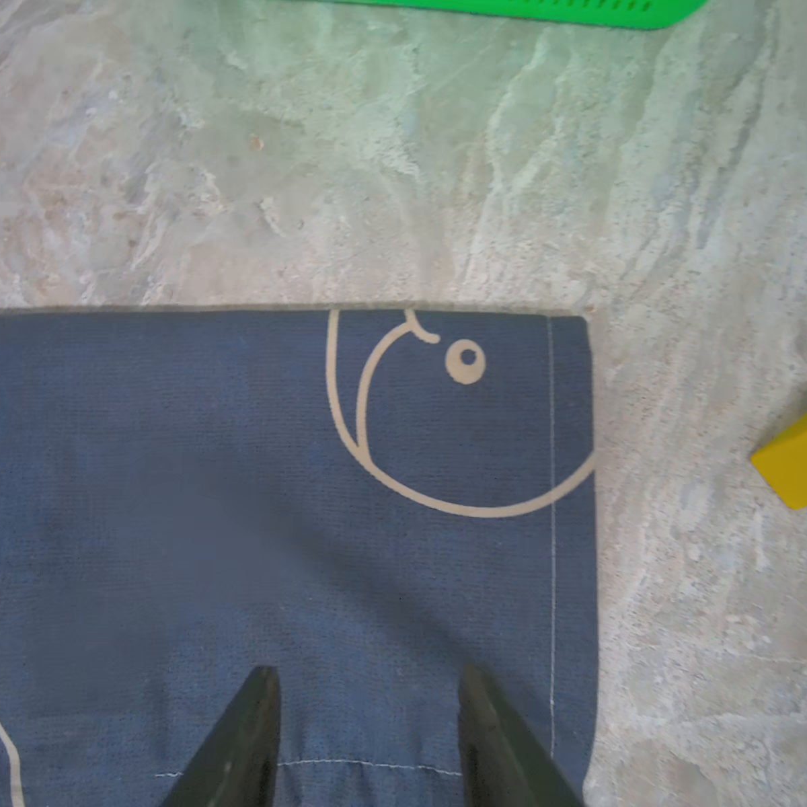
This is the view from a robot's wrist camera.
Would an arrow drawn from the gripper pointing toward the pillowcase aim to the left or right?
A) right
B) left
B) left
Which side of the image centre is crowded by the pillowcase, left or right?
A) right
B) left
B) left
